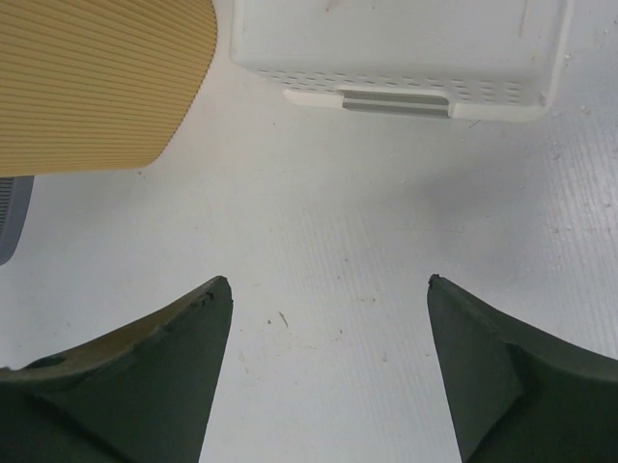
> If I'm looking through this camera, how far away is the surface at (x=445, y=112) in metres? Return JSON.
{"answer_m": 0.30}
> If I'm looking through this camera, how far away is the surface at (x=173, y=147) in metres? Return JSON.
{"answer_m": 0.42}
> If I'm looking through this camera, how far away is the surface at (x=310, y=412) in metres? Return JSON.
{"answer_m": 0.38}
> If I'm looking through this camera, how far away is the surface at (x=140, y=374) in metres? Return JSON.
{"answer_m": 0.08}
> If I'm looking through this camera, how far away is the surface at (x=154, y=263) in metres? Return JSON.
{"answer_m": 0.45}
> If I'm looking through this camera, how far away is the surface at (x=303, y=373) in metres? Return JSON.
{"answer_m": 0.38}
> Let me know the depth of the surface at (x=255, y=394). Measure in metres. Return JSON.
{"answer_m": 0.41}
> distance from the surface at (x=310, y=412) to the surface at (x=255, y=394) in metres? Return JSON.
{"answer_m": 0.06}
